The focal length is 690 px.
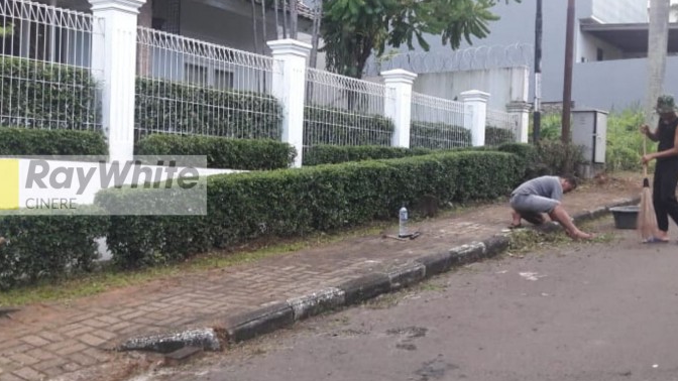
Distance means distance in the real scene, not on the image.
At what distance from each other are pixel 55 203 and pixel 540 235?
560 centimetres

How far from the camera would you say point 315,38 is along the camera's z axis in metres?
12.3

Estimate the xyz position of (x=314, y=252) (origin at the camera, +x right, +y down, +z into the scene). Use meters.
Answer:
(-0.27, 0.69, 7.62)

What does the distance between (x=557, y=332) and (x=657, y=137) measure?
417 centimetres

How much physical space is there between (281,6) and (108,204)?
7.43m

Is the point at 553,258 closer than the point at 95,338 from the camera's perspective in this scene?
No

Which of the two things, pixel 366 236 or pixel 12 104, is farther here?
pixel 366 236

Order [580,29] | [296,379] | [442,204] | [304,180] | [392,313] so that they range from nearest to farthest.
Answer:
1. [296,379]
2. [392,313]
3. [304,180]
4. [442,204]
5. [580,29]

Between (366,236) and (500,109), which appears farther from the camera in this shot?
(500,109)

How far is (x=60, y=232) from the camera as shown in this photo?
5.90m

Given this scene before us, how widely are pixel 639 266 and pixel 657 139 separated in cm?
194

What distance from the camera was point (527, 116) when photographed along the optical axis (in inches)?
615

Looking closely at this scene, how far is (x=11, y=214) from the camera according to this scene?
5627mm

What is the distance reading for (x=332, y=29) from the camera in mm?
13445

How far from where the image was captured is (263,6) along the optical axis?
11.8 metres

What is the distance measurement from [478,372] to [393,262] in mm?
2831

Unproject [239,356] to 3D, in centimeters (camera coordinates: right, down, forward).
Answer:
(-66, 111, 459)

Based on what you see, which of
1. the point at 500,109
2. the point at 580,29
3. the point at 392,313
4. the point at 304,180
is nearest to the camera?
the point at 392,313

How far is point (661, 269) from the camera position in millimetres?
6617

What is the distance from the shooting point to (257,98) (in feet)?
30.2

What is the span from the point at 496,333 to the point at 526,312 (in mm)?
616

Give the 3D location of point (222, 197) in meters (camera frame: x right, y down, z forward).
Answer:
(-1.21, 0.07, 7.15)

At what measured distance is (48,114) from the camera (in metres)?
7.02
